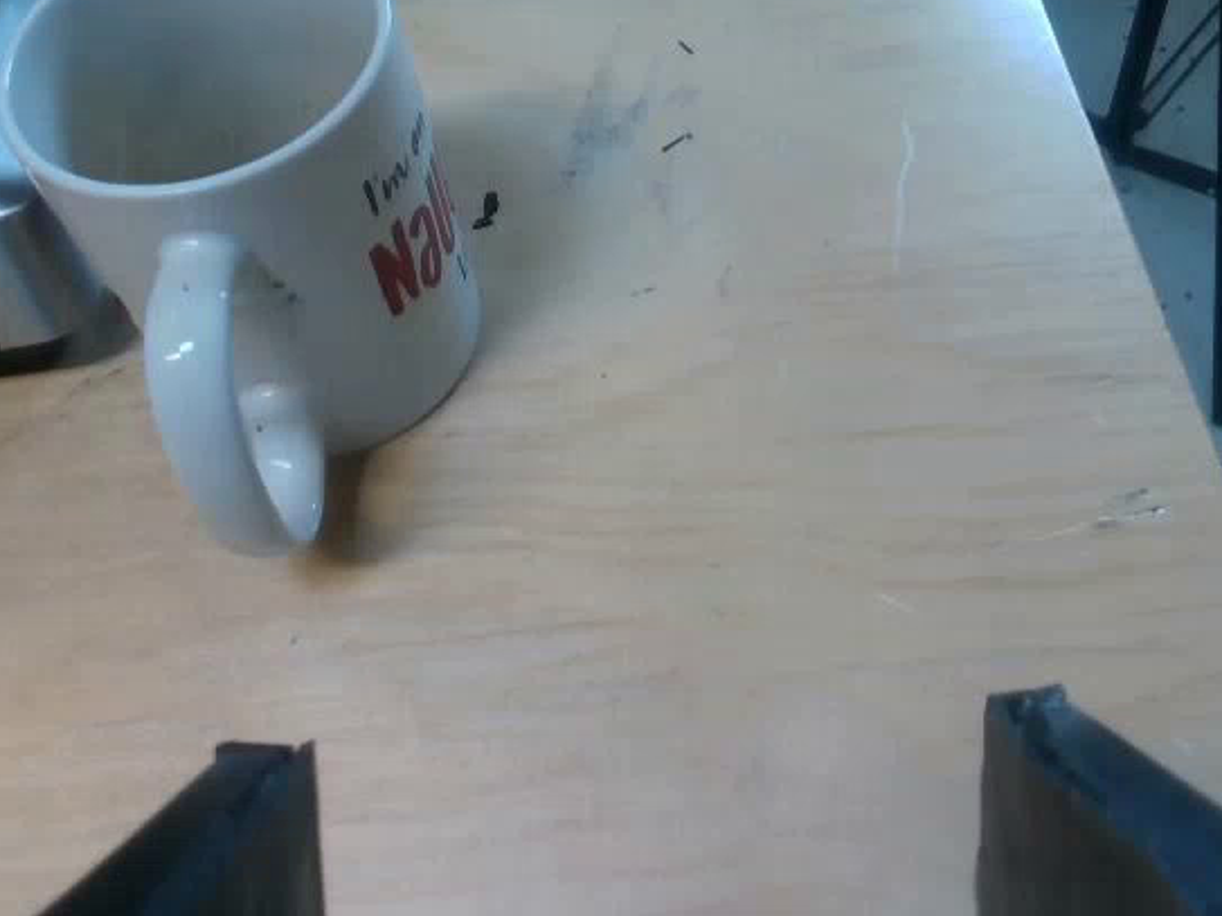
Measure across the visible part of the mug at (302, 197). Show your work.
Physical size ≈ 7.6 cm
Opposite edges: (114, 292), (430, 133)
Apparent size = √((430 - 114)² + (292 - 133)²) = 354 px
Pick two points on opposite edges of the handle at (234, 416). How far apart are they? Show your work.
Physical size ≈ 6.7 cm
Opposite edges: (194, 234), (266, 555)
Apparent size = √((266 - 194)² + (555 - 234)²) = 329 px
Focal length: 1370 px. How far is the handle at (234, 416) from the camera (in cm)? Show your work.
Distance = focal length · physical size / apparent size = 1370 · 6.7 / 329 = 27.9 cm
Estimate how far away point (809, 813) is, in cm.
28.4
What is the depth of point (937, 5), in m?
0.404
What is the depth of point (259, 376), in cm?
30.6
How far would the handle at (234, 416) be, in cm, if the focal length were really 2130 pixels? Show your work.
Distance = focal length · physical size / apparent size = 2130 · 6.7 / 329 = 43.4 cm
